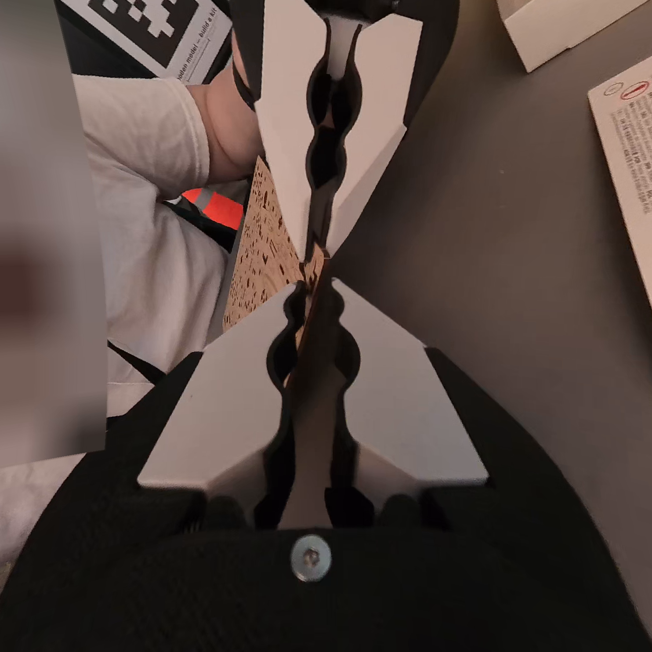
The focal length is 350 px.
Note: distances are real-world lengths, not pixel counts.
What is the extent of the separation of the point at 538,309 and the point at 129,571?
152mm

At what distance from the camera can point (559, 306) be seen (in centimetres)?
13.9

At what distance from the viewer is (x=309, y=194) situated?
0.138m

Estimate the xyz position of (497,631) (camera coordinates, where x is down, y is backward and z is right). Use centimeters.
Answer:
(3.7, -4.6, 2.1)

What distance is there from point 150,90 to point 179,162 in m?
0.071

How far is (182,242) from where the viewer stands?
37.3 cm

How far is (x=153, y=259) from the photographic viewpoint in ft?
1.138

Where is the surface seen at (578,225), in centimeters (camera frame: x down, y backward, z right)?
(-4.1, -14.5, 10.2)

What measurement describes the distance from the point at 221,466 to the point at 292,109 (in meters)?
0.131

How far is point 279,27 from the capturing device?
132 mm

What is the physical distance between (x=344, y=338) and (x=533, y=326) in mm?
88

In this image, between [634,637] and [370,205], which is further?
[370,205]

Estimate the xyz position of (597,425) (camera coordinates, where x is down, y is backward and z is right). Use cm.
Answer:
(3.2, -11.9, 8.7)

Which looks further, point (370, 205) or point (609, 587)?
point (370, 205)

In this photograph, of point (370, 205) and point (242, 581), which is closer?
point (242, 581)

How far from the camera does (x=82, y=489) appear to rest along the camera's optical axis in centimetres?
6.3

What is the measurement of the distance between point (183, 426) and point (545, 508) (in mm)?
68

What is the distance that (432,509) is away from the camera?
0.206ft

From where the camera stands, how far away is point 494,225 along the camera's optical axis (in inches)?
6.81

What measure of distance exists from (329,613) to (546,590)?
0.029 m

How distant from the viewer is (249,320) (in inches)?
4.22
